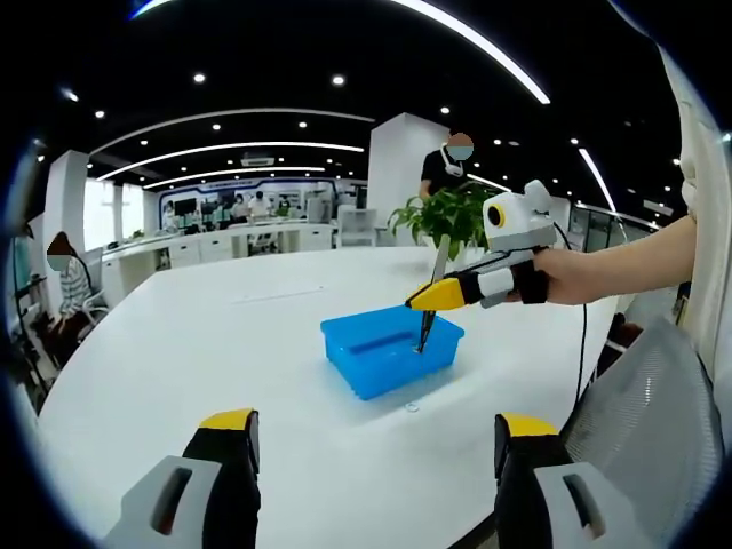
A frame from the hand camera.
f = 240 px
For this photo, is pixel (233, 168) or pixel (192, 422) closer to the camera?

Going with pixel (192, 422).

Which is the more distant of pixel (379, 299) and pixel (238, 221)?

That's pixel (238, 221).

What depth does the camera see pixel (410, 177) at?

3101 millimetres from the camera.

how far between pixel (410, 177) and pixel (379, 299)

approx 3092 millimetres

